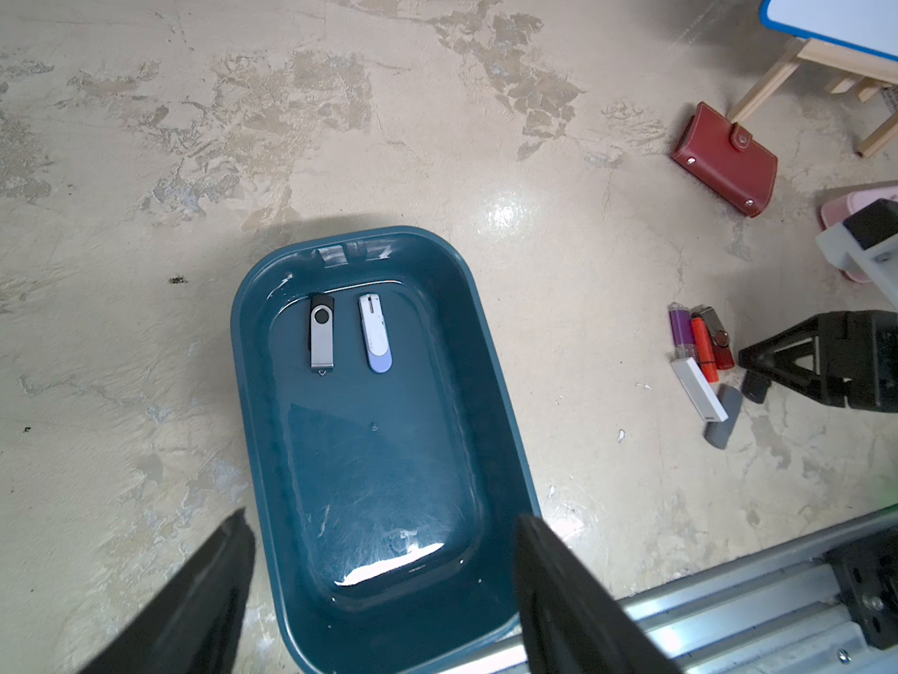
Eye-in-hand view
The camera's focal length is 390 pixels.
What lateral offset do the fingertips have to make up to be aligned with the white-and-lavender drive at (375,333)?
1.2 centimetres left

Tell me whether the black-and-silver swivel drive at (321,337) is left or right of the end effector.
left

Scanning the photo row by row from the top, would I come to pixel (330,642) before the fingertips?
no

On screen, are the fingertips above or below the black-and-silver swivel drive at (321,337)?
below

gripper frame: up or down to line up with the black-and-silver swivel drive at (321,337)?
down

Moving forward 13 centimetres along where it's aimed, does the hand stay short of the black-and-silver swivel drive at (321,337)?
yes

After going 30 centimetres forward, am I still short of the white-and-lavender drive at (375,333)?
no

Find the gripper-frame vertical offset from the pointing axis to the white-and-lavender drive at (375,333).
6.1 centimetres down

